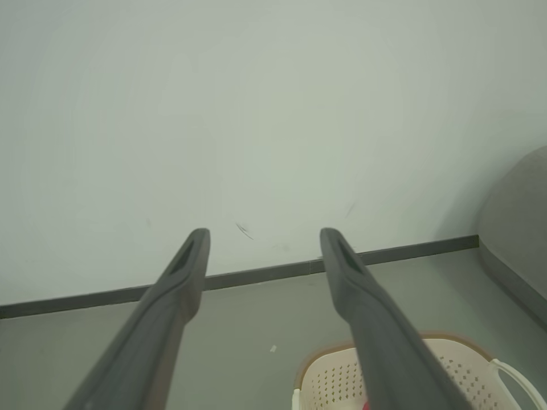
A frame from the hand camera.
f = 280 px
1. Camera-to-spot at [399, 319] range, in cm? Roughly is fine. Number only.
7
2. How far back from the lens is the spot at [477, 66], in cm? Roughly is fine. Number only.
51
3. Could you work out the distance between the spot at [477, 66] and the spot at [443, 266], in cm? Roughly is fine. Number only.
48
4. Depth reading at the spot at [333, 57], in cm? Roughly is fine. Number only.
48
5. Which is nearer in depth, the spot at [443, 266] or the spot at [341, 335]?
spot at [341, 335]
